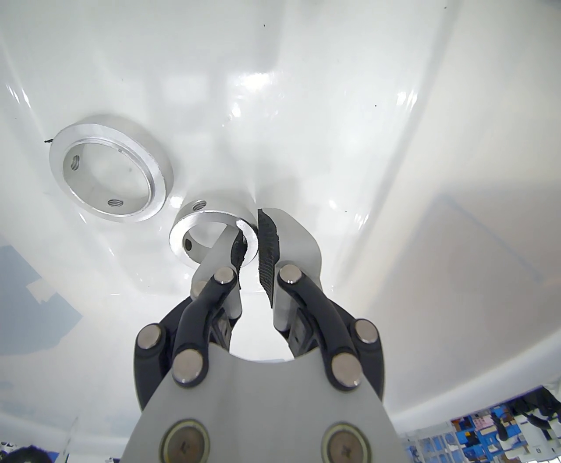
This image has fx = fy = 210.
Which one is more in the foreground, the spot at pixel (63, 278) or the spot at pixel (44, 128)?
The spot at pixel (44, 128)
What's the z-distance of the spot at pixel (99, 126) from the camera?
8.5 cm
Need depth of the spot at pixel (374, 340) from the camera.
6.7 cm
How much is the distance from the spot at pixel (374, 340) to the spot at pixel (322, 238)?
8.5 cm
